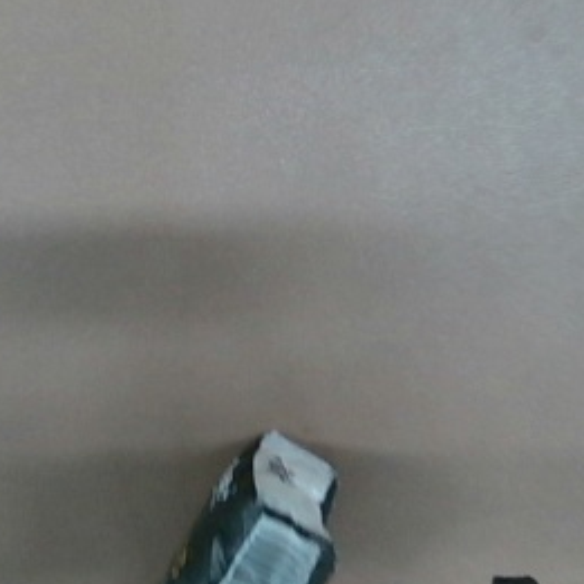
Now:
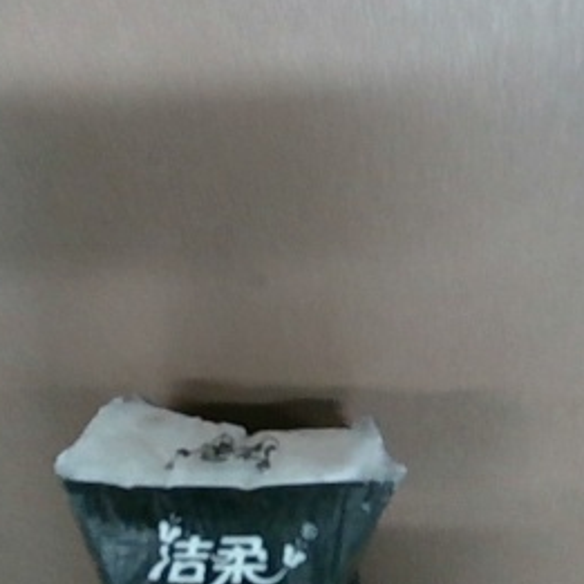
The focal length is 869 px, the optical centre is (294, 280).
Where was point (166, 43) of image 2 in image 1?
[262, 295]
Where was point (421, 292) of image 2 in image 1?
[397, 438]
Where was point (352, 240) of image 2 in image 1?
[359, 407]
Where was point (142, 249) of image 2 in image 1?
[240, 406]
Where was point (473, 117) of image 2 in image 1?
[428, 343]
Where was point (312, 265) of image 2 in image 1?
[336, 420]
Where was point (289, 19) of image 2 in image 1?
[330, 286]
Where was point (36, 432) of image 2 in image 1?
[169, 509]
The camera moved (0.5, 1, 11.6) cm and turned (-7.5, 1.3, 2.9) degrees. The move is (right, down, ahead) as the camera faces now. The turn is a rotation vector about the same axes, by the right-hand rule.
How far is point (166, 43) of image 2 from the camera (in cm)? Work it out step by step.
Same point in image 1: (262, 295)
Lens distortion: small
Without the rotation = (262, 295) rotated by (7.5, -1.3, -2.9) degrees = (240, 183)
Shift in y = 183 - 43 = 140 px
Pixels from centre = 183 - 280 = -97 px
Depth = (focal length * move down - pixels from centre * move ahead) / shift = (869 * 1 - (-97) * 11.6) / 140 = (869 - (-1125.2)) / 140 = 1994.2 / 140 = 14.2 cm
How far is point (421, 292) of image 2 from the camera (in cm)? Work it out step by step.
Same point in image 1: (397, 438)
Lens distortion: small
Without the rotation = (397, 438) rotated by (7.5, -1.3, -2.9) degrees = (381, 318)
Shift in x = 381 - 421 = -40 px
Pixels from centre = 381 - 294 = 87 px
Depth = (focal length * move right - pixels from centre * move ahead) / shift = (869 * 0.5 - 87 * 11.6) / (-40) = (434.5 - 1009.2) / (-40) = -574.7 / (-40) = 14.4 cm
